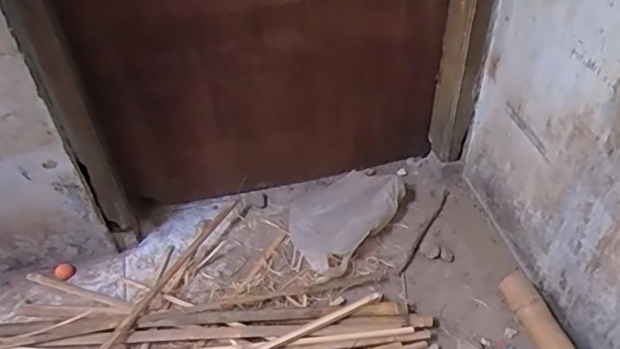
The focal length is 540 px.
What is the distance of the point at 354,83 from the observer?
1313 millimetres

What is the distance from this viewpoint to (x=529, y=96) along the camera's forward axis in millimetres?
1139

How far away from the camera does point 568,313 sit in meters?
1.104

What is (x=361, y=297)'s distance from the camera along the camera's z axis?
119.3 centimetres

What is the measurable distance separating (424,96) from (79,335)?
1007mm

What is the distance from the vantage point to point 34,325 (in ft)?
4.108

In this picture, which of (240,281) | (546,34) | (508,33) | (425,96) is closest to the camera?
(546,34)

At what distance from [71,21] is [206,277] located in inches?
24.39

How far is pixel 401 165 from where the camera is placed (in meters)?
1.574

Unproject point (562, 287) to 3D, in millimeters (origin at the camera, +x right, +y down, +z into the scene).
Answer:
(539, 242, 1112)

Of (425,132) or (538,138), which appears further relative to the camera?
(425,132)

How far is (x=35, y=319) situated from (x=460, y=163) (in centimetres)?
112.8

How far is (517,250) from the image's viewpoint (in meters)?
1.283

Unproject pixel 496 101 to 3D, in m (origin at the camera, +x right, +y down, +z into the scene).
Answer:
(0.438, -0.169, 1.262)

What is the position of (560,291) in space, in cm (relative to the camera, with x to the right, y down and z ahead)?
(54.0, 25.2, 112.2)

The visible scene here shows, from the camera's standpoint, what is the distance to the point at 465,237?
1359 mm

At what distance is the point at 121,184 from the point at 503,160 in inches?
37.47

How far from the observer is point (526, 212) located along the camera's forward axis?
1.212 metres

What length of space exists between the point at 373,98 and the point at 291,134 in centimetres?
22.2

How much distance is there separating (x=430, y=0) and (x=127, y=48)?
0.671 m

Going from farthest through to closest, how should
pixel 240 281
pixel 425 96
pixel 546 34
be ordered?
1. pixel 425 96
2. pixel 240 281
3. pixel 546 34

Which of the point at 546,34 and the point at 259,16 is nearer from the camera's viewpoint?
the point at 546,34

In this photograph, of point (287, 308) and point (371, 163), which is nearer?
point (287, 308)
